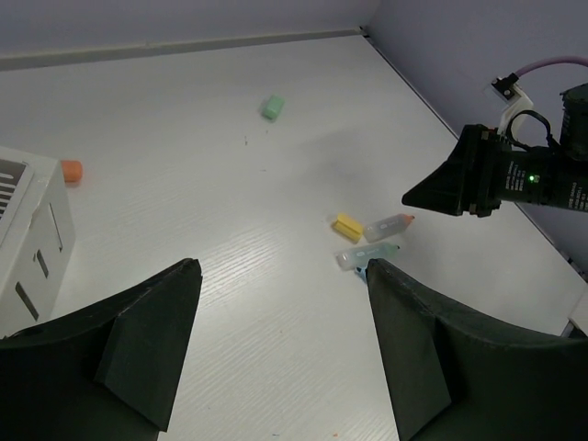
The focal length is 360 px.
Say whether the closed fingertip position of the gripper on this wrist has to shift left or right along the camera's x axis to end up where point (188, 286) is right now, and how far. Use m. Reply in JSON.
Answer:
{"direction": "left", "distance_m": 0.035}

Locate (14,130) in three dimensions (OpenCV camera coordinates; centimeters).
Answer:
(-31.3, -10.6, 39.5)

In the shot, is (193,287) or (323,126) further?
(323,126)

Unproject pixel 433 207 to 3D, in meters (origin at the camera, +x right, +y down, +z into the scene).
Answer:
(0.164, -0.022, 0.431)

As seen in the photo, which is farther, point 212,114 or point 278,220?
point 212,114

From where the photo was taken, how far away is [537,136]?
69.8 cm

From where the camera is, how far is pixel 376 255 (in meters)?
0.488

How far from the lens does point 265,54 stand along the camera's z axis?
0.641 meters

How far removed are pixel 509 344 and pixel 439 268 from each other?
1.711 feet

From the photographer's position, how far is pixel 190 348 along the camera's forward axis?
1.154 ft

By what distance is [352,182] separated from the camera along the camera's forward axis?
0.560 meters

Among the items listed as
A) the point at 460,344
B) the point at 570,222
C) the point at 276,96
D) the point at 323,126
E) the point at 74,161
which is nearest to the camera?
the point at 460,344

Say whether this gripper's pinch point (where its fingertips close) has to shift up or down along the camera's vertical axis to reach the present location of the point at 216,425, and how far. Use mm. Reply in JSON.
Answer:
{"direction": "down", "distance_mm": 167}

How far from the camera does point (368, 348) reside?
426mm

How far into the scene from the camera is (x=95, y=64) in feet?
1.591

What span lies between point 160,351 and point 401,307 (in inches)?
2.83

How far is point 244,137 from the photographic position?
1.707 ft

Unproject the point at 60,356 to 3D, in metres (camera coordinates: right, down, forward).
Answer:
(-0.042, 0.023, 0.063)

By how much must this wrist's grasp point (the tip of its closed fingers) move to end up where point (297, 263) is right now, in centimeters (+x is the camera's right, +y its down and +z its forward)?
(0.7, 3.0, 29.8)

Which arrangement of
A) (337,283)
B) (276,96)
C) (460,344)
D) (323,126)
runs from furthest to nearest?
(323,126), (276,96), (337,283), (460,344)

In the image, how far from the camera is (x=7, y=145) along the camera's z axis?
38.3cm

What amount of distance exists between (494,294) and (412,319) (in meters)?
0.550

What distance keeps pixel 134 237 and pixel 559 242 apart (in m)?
0.797

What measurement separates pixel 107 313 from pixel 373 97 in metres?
0.704

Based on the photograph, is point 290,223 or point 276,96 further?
point 276,96

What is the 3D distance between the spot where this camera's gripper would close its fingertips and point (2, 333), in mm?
196

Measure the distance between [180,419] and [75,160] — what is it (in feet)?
0.982
